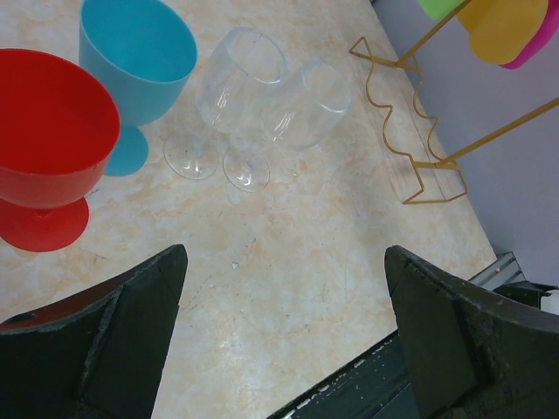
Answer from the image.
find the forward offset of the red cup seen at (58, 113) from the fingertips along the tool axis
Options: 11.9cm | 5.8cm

11.9cm

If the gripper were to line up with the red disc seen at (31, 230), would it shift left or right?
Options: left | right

left

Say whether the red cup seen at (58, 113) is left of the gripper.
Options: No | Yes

Yes

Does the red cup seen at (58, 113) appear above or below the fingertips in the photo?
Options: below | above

above

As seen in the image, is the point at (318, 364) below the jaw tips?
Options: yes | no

yes

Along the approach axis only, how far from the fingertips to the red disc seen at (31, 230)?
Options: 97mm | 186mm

97mm

